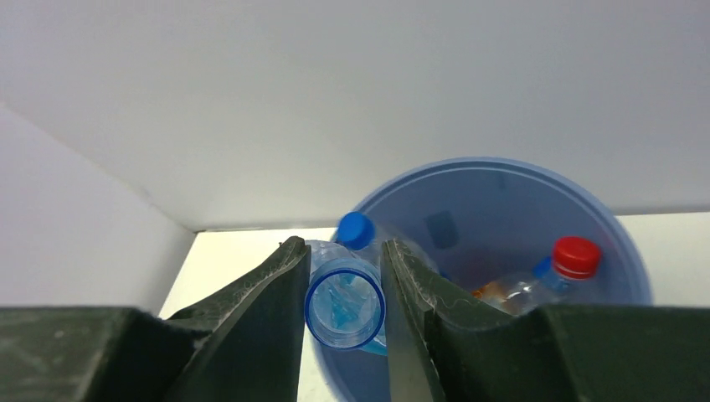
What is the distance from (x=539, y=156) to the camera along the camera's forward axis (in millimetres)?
468

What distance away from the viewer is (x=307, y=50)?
1.353 feet

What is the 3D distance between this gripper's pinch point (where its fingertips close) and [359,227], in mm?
158

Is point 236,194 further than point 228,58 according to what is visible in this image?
Yes

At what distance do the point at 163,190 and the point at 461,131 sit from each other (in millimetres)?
622

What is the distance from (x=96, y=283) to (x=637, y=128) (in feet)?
3.007

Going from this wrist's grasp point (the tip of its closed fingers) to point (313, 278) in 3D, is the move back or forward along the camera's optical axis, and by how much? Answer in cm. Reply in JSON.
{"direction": "back", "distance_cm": 2.1}

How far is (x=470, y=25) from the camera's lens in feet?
1.144

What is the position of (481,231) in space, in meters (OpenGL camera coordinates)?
(0.126, -0.030, -0.352)

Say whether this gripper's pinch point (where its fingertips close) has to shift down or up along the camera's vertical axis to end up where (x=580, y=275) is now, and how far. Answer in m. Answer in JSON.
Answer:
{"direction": "down", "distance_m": 0.039}

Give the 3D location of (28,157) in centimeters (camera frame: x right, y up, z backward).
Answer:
(-56.8, 7.5, -62.9)

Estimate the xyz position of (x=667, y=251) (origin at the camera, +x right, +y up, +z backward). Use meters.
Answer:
(0.412, -0.067, -0.469)

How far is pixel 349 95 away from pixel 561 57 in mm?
232

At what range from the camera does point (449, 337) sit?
0.049 m

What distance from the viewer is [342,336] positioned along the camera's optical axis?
12.4cm

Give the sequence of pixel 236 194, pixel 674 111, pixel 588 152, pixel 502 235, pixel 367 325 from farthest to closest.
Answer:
pixel 236 194
pixel 588 152
pixel 674 111
pixel 502 235
pixel 367 325

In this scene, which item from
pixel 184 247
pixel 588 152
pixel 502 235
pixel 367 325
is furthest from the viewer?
pixel 184 247

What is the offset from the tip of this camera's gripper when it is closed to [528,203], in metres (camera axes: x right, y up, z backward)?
(0.155, 0.015, -0.163)

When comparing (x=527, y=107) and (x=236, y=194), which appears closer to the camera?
(x=527, y=107)

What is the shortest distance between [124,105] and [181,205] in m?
0.290

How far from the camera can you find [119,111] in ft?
1.896

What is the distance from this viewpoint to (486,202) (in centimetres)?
34.0

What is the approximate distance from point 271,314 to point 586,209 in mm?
275

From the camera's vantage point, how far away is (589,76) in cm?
36.5

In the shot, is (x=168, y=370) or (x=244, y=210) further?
(x=244, y=210)

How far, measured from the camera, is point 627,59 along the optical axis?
34.2cm

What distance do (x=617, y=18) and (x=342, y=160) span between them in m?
0.364
